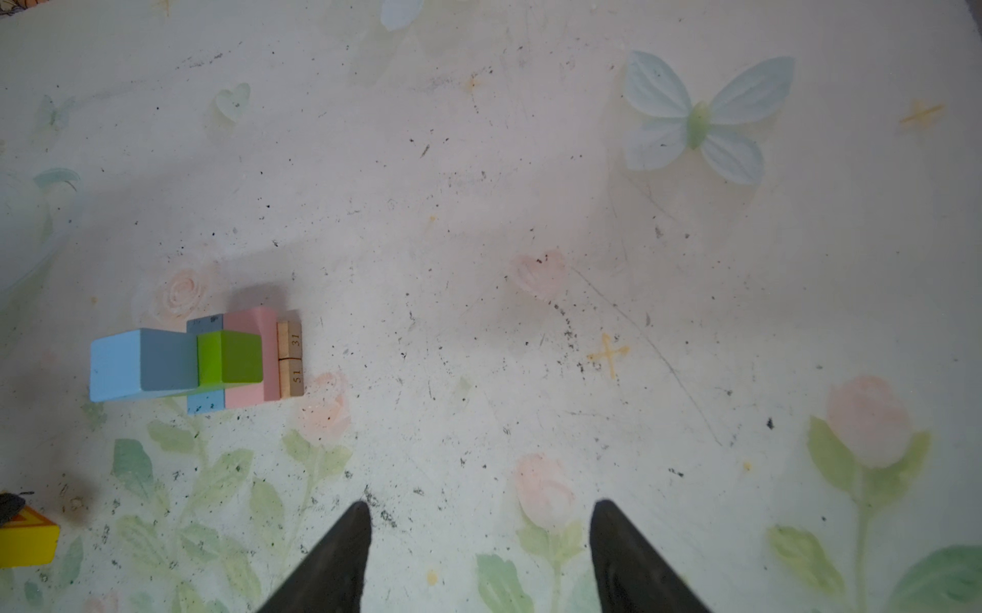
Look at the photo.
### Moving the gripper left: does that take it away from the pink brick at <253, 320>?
No.

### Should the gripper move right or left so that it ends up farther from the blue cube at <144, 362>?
right

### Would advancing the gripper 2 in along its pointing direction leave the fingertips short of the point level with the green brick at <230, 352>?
Yes.

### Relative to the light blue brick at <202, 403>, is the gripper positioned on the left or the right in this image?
right

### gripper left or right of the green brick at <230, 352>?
right

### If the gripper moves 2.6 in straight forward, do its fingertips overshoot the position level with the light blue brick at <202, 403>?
No.

